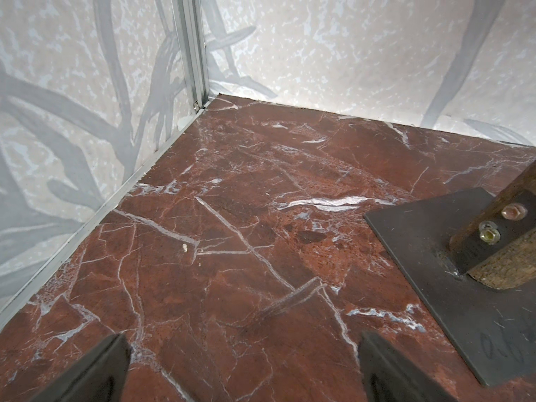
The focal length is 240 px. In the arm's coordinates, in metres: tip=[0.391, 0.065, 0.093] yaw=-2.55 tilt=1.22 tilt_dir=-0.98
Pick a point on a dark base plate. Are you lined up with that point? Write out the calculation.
Dark base plate: pixel (514, 330)
Spot straight below the gripper: (243, 385)
Gap right in the picture ≈ 0.198 m
Gap up in the picture ≈ 0.029 m
Picture right, in the arm's axes = (cos(yaw), sin(yaw)) = (cos(-2.55), sin(-2.55)) = (-0.830, -0.558)
Picture up, in the arm's axes = (-sin(yaw), cos(yaw)) = (0.558, -0.830)
Move = gap right × picture right + gap up × picture up = 0.198 × (-0.830, -0.558) + 0.029 × (0.558, -0.830) = (-0.148, -0.135) m
New position = tip + move = (0.391, 0.065) + (-0.148, -0.135) = (0.243, -0.070) m
Distance to move = √((-0.148)² + (-0.135)²) = 0.200 m
Lined up (within 0.02 m)? 0.200 ≥ 0.02, so no
